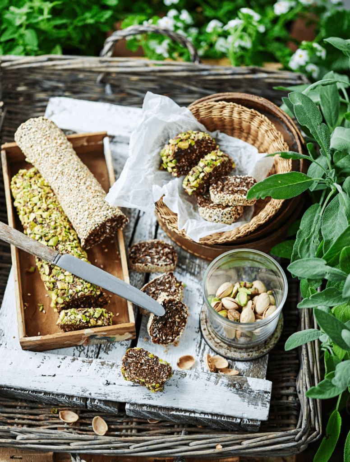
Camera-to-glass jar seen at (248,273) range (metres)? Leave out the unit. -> 0.662
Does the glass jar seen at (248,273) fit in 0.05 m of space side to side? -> No
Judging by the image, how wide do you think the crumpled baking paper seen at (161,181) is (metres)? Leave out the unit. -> 0.145
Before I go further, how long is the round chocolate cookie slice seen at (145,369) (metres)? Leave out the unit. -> 0.048
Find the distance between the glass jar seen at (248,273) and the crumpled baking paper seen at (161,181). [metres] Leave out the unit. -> 0.136
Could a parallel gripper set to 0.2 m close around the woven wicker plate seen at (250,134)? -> Yes
